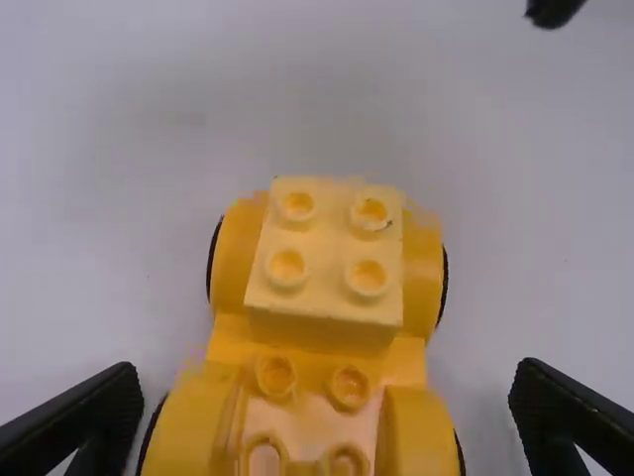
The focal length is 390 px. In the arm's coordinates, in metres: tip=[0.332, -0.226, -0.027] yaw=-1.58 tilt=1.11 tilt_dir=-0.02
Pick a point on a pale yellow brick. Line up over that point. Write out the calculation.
Pale yellow brick: pixel (325, 253)
Where the gripper would land: (327, 382)
Error right in the image ≈ 0.000 m
Error up in the image ≈ 0.017 m
Image right, in the arm's axes = (cos(yaw), sin(yaw)) = (cos(-1.58), sin(-1.58)) = (-0.009, -1.000)
Image up, in the arm's axes = (-sin(yaw), cos(yaw)) = (1.000, -0.009)
Move = error right · image right + error up · image up = 0.000 · (-0.009, -1.000) + 0.017 · (1.000, -0.009) = (0.017, 0.000) m
New position = tip + move = (0.332, -0.226) + (0.017, 0.000) = (0.349, -0.226) m
Distance to move = √(0.017² + 0.000²) = 0.017 m
Lined up already (within 0.02 m)? 0.017 < 0.02, so yes
